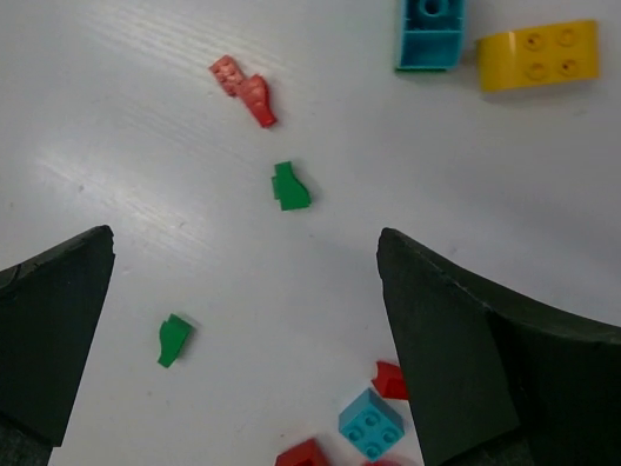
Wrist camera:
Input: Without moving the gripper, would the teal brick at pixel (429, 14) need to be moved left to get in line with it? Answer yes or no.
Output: Yes
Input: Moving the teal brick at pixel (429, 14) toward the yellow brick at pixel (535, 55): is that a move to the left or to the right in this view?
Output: Right
